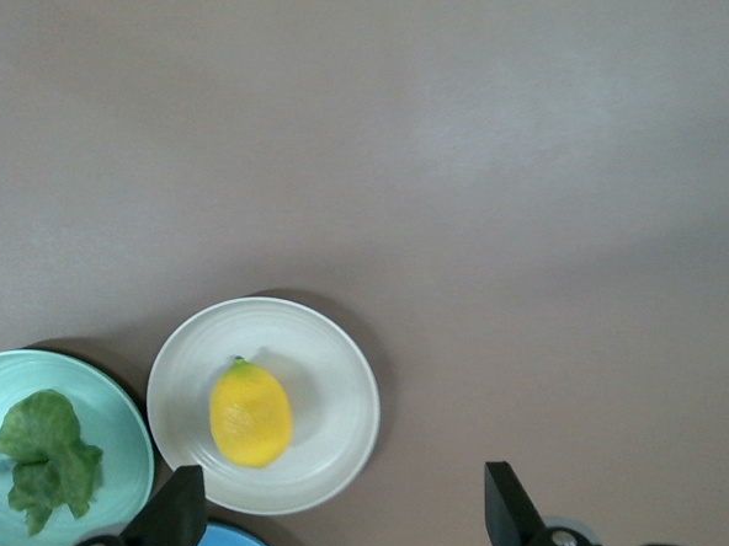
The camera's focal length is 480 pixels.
**After a horizontal flip of the picture, which one should I tell a viewer is the leftmost, the lettuce or the lemon? Format: JSON**
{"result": "the lemon"}

**Which direction, right or left, must x grow across the image so that the lettuce gets a larger x than the lemon? Format: JSON**
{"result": "left"}

